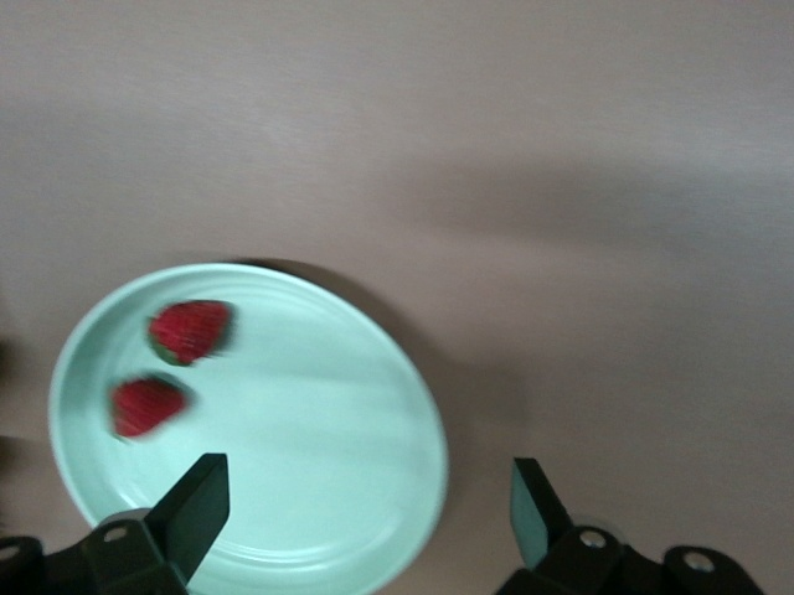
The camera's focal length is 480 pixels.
Would nudging the camera leftward bring the red strawberry at <144, 402> closer to the middle of the view?
yes
Which side of the red strawberry at <144, 402> would you tap to send it away from the middle of the picture, left or right?
right
